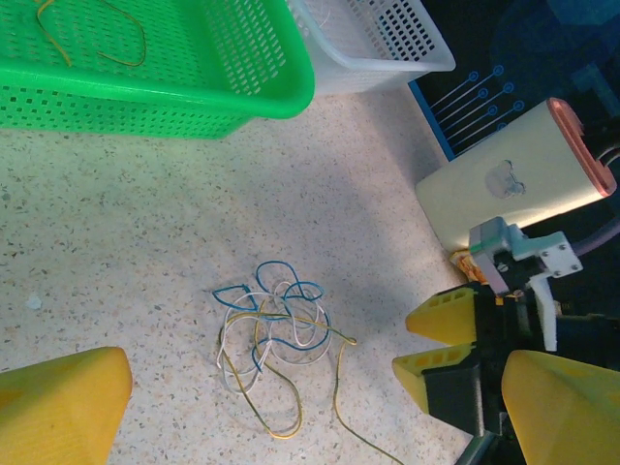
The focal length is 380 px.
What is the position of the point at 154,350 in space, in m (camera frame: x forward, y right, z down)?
(0.256, -0.106, 0.081)

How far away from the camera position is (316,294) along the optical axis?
1.194 feet

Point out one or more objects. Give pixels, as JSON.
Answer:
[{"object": "cables", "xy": [276, 330]}]

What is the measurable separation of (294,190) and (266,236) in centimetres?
7.4

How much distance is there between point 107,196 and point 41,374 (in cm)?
23.0

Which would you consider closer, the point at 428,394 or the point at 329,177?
the point at 428,394

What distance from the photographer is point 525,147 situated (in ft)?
1.46

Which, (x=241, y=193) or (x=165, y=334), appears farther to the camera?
(x=241, y=193)

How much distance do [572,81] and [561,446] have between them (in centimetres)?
69.2

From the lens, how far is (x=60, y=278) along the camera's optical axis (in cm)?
23.8

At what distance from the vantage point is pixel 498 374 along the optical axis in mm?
230

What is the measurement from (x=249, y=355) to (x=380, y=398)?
147 millimetres

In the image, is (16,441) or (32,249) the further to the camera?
(32,249)

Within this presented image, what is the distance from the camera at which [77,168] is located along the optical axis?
0.27 metres

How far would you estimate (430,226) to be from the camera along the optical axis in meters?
0.55

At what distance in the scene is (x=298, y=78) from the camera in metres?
0.33

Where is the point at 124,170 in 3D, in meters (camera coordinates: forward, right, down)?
(0.294, -0.145, -0.049)

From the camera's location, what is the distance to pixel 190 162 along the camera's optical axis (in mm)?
335
